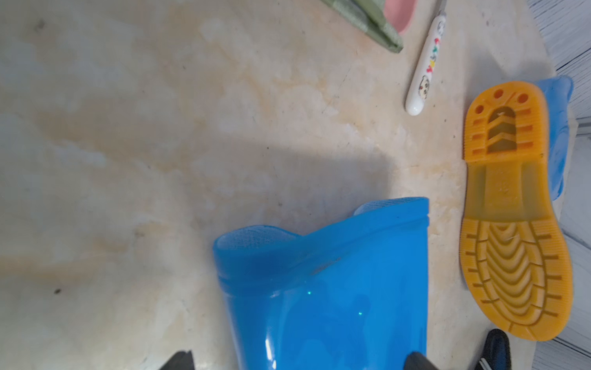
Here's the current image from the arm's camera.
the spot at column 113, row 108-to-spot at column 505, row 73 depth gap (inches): 9.2
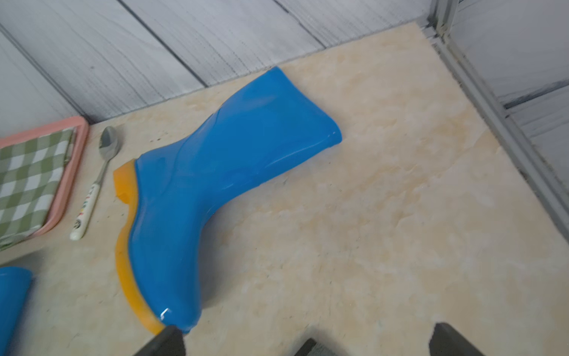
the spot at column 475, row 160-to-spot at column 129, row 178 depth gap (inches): 2.0
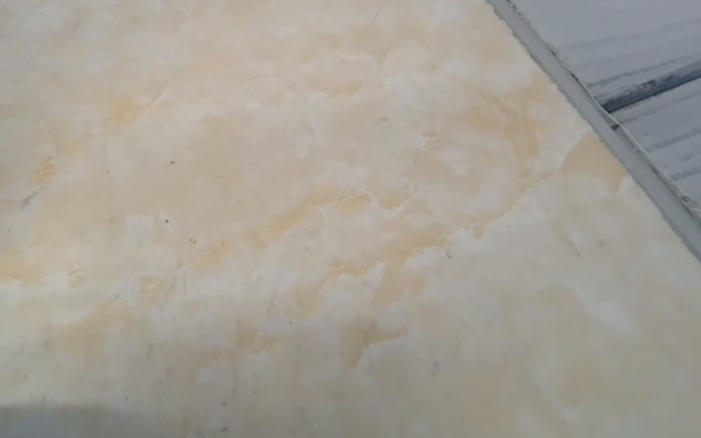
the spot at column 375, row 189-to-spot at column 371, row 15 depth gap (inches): 2.8
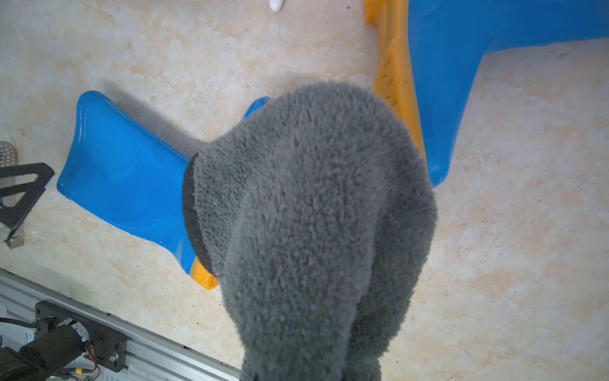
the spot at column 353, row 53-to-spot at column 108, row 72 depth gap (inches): 2.8
